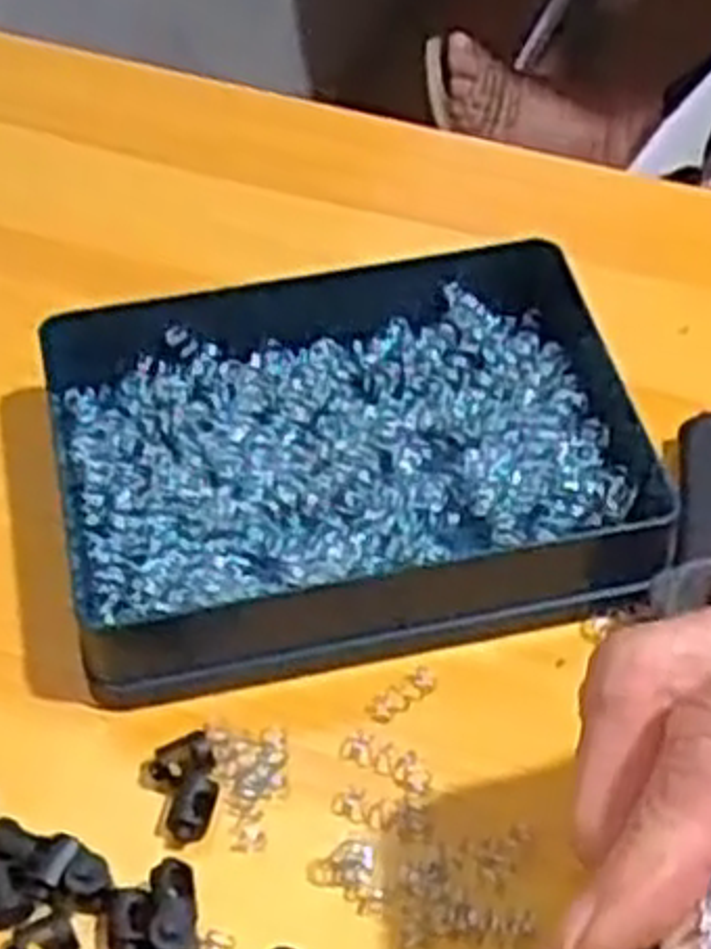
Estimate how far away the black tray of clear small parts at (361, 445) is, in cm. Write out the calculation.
Opposite edges: (62, 517), (643, 425)
Real size: about 15.5 cm
Size in pixels = sqrt((643 - 62)^2 + (517 - 425)^2) = 588 px
Focal length: about 1380 px
Distance = focal length * real size / size in pixels = 1380 * 15.5 / 588 = 36.4 cm
